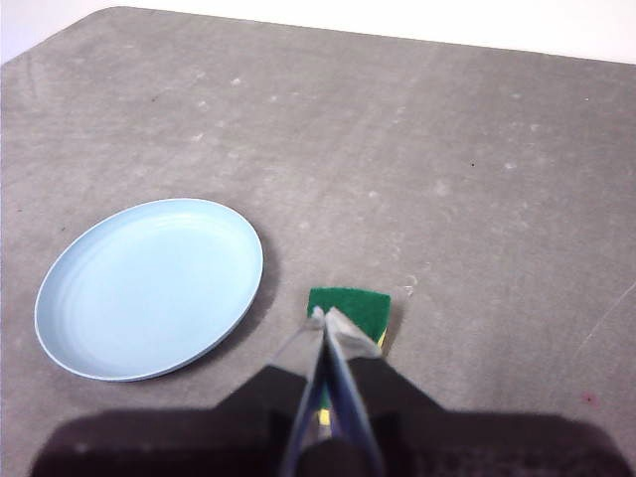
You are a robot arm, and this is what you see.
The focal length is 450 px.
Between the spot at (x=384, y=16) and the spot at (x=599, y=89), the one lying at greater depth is the spot at (x=384, y=16).
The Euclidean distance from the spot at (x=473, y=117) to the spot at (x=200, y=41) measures 19.6 in.
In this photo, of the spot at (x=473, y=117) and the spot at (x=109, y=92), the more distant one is the spot at (x=109, y=92).
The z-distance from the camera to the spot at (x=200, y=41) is 31.0 in.
